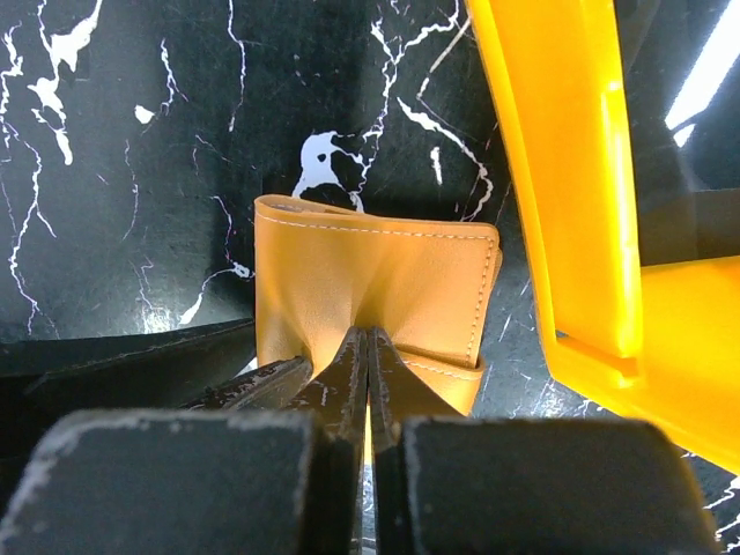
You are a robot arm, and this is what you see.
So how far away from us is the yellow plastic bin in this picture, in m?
0.108 m

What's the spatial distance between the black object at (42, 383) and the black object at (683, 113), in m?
0.173 m

